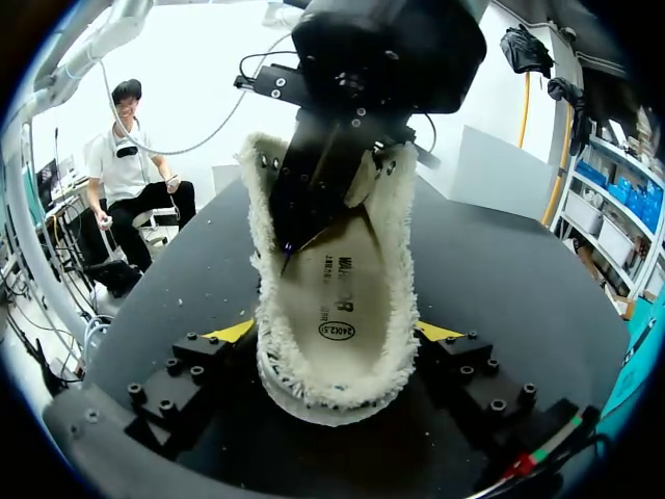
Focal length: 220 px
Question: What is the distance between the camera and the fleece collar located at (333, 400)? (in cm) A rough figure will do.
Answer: 6

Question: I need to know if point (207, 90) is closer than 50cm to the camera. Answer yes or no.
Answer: No

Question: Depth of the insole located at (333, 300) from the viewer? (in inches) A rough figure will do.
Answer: 5

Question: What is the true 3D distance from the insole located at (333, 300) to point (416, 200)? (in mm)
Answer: 272

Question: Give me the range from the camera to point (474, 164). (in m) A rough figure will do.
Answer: 0.31

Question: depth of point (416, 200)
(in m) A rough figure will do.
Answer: 0.33

